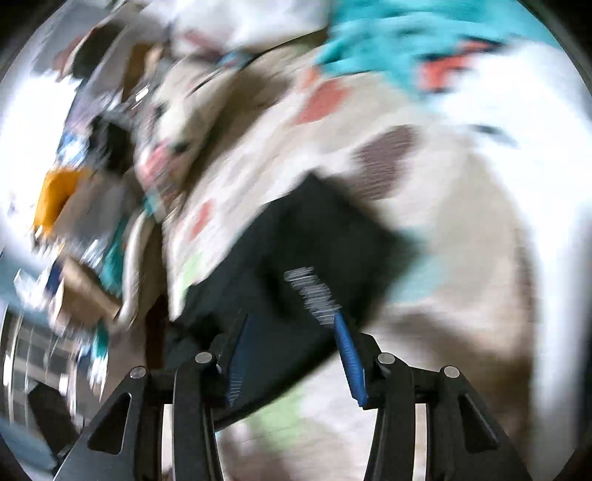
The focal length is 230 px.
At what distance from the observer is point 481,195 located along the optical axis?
112mm

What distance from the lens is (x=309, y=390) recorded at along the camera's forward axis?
163mm

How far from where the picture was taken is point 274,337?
0.192 m

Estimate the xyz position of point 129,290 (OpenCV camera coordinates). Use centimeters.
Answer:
(-55.8, 12.0, 62.8)

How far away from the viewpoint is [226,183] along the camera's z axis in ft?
1.324

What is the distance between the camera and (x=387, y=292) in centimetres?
15.2

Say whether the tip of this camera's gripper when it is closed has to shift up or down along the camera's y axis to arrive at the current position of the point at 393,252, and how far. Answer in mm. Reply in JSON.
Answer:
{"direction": "up", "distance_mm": 38}

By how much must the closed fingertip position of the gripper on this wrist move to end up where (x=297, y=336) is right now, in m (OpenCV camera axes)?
(0.003, 0.030, 0.049)

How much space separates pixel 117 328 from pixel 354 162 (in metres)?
1.157

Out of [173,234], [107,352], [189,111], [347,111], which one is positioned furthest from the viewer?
[107,352]

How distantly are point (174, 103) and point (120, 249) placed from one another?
0.554m

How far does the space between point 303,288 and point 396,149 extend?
151 millimetres

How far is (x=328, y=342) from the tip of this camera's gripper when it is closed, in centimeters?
5.1

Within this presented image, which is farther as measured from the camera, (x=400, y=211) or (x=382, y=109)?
(x=382, y=109)

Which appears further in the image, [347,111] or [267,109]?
[267,109]

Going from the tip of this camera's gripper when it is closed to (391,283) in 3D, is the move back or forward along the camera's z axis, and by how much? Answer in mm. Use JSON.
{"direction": "forward", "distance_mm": 23}

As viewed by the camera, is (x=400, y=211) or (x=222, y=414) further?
(x=222, y=414)

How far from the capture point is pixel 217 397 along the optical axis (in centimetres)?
6.2

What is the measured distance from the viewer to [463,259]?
11.7 cm

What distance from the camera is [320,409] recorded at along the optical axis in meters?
0.150

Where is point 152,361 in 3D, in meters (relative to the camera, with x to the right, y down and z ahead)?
(-0.808, 0.611, 1.028)

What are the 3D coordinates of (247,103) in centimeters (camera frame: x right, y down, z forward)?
(-10.2, -34.2, 42.3)

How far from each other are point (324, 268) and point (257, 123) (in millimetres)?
359

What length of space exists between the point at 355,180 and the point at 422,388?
18.5cm

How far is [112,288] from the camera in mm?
649

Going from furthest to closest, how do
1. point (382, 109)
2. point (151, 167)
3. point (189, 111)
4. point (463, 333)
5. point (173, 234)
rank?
point (173, 234) > point (151, 167) > point (189, 111) > point (382, 109) > point (463, 333)

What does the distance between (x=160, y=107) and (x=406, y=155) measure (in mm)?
558
